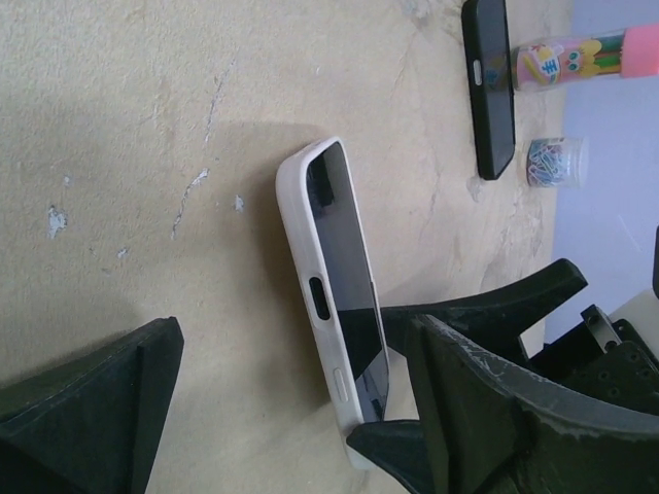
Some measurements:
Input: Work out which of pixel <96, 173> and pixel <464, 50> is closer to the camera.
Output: pixel <96, 173>
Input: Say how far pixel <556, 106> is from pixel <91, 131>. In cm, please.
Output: 63.5 cm
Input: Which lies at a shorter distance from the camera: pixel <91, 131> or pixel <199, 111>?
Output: pixel <91, 131>
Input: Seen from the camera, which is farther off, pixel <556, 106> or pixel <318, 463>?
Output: pixel <556, 106>
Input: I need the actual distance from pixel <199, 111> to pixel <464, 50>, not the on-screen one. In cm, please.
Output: 26.4 cm
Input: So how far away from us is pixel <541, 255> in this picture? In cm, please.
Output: 62.5 cm
